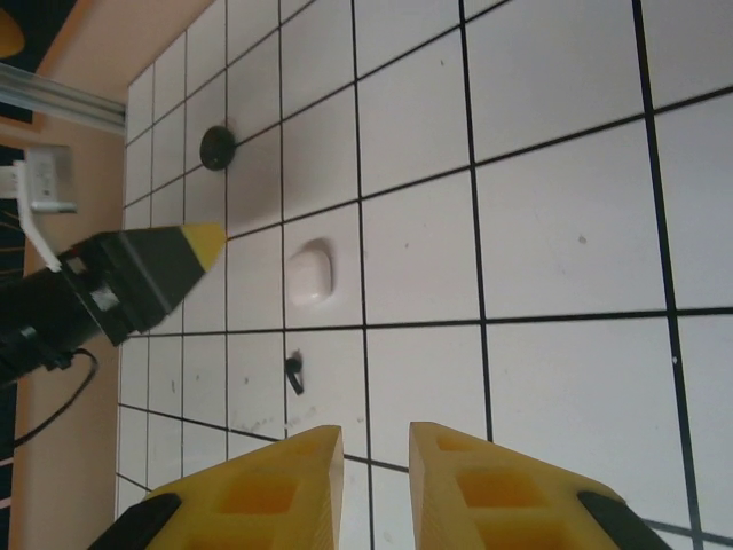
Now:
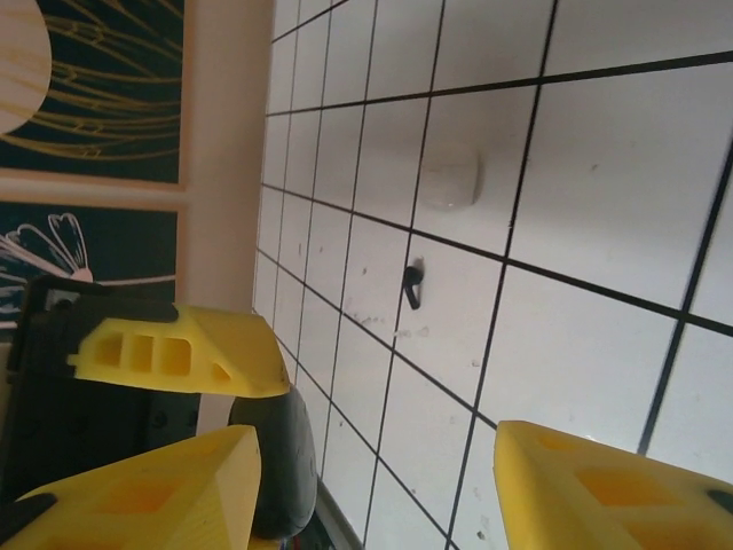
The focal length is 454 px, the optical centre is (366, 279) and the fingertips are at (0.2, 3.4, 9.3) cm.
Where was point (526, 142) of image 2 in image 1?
[360, 239]
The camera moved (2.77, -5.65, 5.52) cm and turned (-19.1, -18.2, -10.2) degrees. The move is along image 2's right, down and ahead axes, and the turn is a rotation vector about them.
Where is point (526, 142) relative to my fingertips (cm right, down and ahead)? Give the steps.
In image 1: (360, 239)
Lens distortion: small
With the camera's turn undone = (360, 239) rotated by (19.1, 18.2, 10.2) degrees = (539, 82)
Shift in y = 82 - 142 = -60 px
Pixels from centre = 82 - 279 = -197 px
Depth = (focal length × move down - pixels from centre × move ahead) / shift = (454 × (-5.65) - (-197) × 5.52) / (-60) = (-2565.1 - (-1087.44)) / (-60) = -1477.66 / (-60) = 24.6 cm
Right of the camera = (x - centre x) × depth / focal length = (526 - 366) × 24.6 / 454 = 8.7 cm
Down from the camera = (y - centre y) × depth / focal length = (142 - 279) × 24.6 / 454 = -7.4 cm
From the fingertips = (right, down, depth) - fingertips = (8.7, -7.4, 24.6) - (0.2, 3.4, 9.3) = (8.5, -10.8, 15.3) cm
Would the fingertips close on that exact spot? no
